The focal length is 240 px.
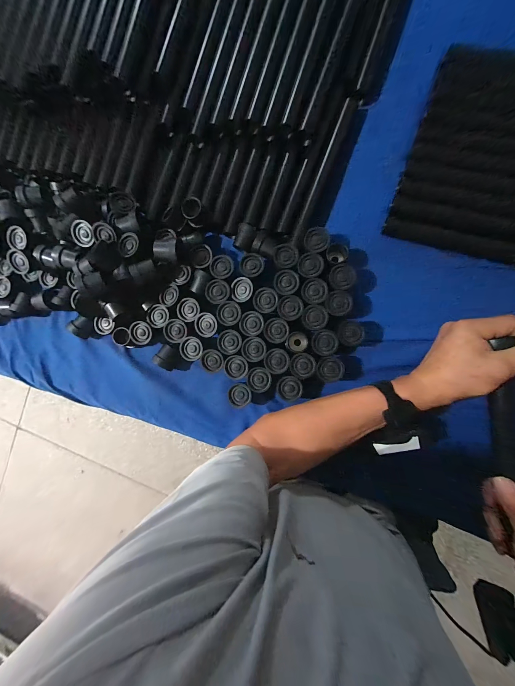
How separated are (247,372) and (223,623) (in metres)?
0.248

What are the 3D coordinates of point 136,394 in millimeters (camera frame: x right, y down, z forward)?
(-202, 86, 408)

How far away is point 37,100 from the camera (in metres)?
0.371

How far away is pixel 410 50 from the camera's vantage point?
357mm

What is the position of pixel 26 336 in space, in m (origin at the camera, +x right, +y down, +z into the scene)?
(-0.419, -0.012, 0.443)

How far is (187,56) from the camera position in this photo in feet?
1.165

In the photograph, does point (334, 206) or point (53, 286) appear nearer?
point (334, 206)

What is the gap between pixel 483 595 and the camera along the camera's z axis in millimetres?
291

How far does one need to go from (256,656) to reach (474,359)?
0.964 ft

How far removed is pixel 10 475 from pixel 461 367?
2.030 metres

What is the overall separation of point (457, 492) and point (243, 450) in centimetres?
29.9

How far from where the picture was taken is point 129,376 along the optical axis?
16.16 inches

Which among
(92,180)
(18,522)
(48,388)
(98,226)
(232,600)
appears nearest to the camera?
(232,600)

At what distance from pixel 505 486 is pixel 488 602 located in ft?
0.505

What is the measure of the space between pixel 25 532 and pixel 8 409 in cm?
66.0

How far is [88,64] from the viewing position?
34.6 centimetres

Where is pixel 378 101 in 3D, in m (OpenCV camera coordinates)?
(0.174, -0.349, 0.353)

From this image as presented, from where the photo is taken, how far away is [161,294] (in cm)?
36.9

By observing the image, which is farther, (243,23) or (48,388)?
(48,388)

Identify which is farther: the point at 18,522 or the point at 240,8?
the point at 18,522

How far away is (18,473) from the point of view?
133.4cm

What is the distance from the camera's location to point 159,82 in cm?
35.3

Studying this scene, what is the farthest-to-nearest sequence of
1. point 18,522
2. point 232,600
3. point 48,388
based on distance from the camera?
point 18,522 > point 48,388 > point 232,600
